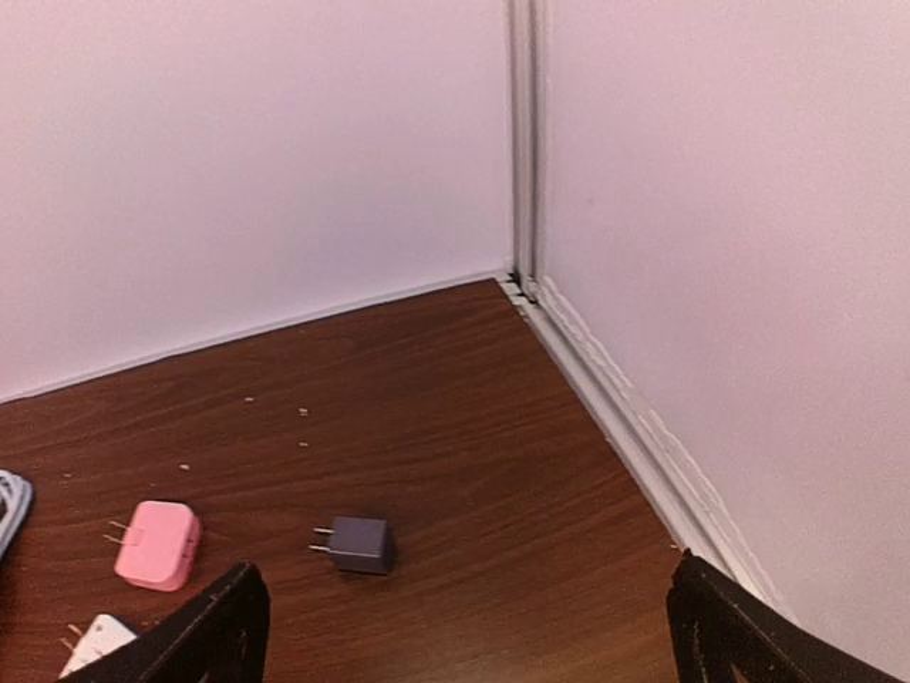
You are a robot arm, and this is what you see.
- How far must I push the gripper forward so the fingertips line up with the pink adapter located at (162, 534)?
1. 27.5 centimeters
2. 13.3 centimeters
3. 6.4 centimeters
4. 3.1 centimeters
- 2
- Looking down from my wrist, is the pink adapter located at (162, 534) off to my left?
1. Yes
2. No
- 1
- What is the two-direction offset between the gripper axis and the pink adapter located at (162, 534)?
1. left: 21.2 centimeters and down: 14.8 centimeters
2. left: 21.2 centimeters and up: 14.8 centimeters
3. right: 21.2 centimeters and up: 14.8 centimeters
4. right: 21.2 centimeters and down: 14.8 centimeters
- 1
